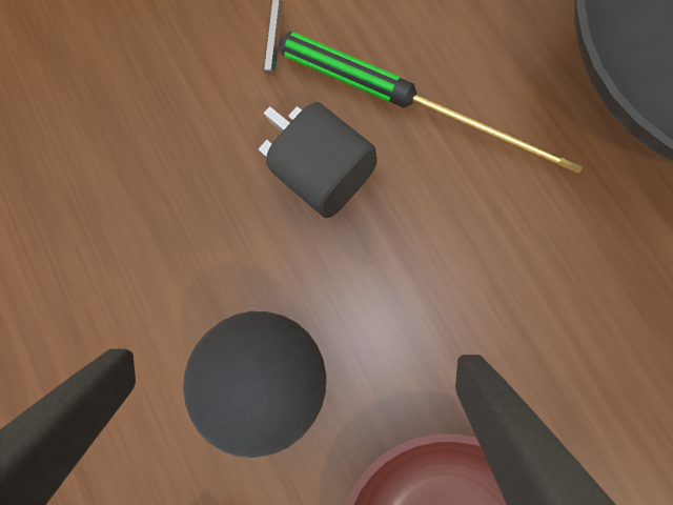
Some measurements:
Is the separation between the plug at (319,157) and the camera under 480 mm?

yes

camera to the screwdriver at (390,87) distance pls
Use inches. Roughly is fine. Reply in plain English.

Seen from the camera, the screwdriver at (390,87) lies at a depth of 9 in.

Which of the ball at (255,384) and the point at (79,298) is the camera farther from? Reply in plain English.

Comparing the ball at (255,384) with the point at (79,298), the object at greater depth is the point at (79,298).

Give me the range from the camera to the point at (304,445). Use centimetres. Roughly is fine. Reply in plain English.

Along the camera's viewing axis, the point at (304,445) is 21 cm out.

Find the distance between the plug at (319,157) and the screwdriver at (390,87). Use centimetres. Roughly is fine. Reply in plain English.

As the crow flies, the plug at (319,157) to the screwdriver at (390,87) is 5 cm.

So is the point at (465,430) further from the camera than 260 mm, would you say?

no

